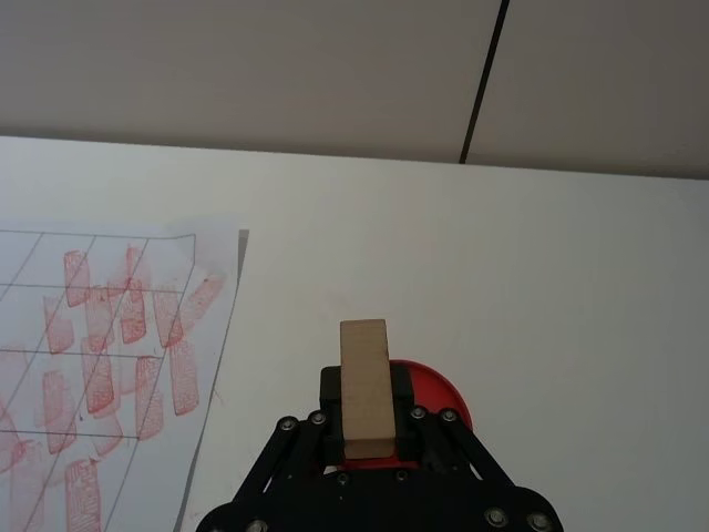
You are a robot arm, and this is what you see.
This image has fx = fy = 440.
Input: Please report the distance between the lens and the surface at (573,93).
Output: The surface at (573,93) is at a depth of 10.1 inches.
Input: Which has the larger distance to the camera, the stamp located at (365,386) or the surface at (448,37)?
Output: Of the stamp located at (365,386) and the surface at (448,37), the more remote from the camera is the surface at (448,37).
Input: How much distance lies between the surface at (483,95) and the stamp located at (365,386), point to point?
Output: The stamp located at (365,386) lies at a distance from the surface at (483,95) of about 7.7 inches.
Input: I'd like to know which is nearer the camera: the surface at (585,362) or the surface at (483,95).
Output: Of the surface at (585,362) and the surface at (483,95), the camera is closer to the surface at (585,362).
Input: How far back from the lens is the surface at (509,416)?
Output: Along the camera's viewing axis, the surface at (509,416) is 8.1 inches out.
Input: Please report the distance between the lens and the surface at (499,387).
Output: The surface at (499,387) sits 8.4 inches from the camera.
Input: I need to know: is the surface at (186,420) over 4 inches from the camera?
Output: yes
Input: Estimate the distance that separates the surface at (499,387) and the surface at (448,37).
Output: Going straight from the surface at (499,387) to the surface at (448,37) covers 7.4 inches.
